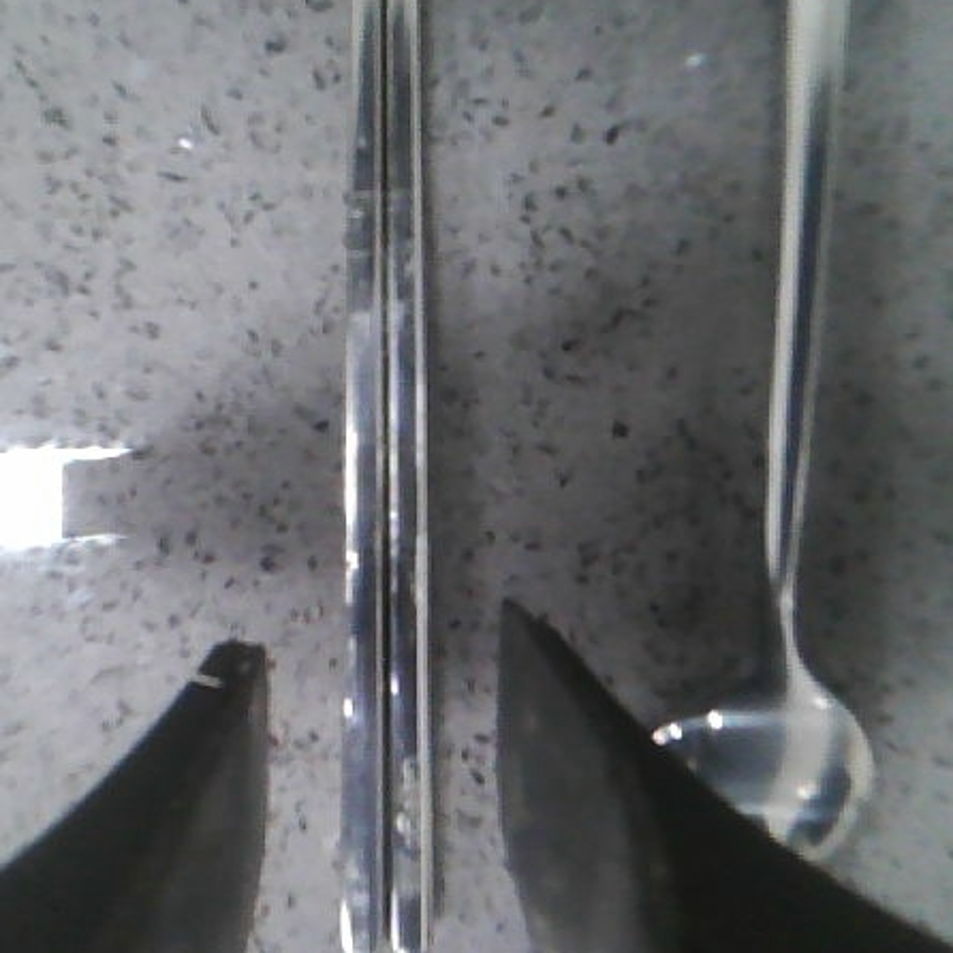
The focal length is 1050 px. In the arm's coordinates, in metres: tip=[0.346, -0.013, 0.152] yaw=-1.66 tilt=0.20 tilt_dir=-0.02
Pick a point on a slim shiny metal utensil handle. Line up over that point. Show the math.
Slim shiny metal utensil handle: at (407, 357)
Spot straight below the gripper: (397, 598)
Offset right in the image ≈ 0.002 m
Offset up in the image ≈ 0.036 m
Image right, in the arm's axes = (cos(yaw), sin(yaw)) = (cos(-1.66), sin(-1.66)) = (-0.089, -0.996)
Image up, in the arm's axes = (-sin(yaw), cos(yaw)) = (0.996, -0.089)
Move = offset right * image right + offset up * image up = 0.002 * (-0.089, -0.996) + 0.036 * (0.996, -0.089) = (0.036, -0.005) m
Goal = tip + move = (0.346, -0.013) + (0.036, -0.005) = (0.382, -0.018) m
Length of the move = sqrt(0.036^2 + (-0.005)^2) = 0.036 m
Lined up to begin with (within 0.02 m)? 0.036 >= 0.02, so no
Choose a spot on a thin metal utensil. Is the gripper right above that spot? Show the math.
Thin metal utensil: at (783, 751)
Spot straight below the gripper: (397, 598)
Offset right in the image ≈ 0.057 m
Offset up in the image ≈ -0.025 m
Image right, in the arm's axes = (cos(yaw), sin(yaw)) = (cos(-1.66), sin(-1.66)) = (-0.089, -0.996)
Image up, in the arm's axes = (-sin(yaw), cos(yaw)) = (0.996, -0.089)
Move = offset right * image right + offset up * image up = 0.057 * (-0.089, -0.996) + (-0.025) * (0.996, -0.089) = (-0.030, -0.055) m
Goal = tip + move = (0.346, -0.013) + (-0.030, -0.055) = (0.316, -0.068) m
Length of the move = sqrt((-0.030)^2 + (-0.055)^2) = 0.063 m
Lined up (within 0.02 m)? 0.063 >= 0.02, so no
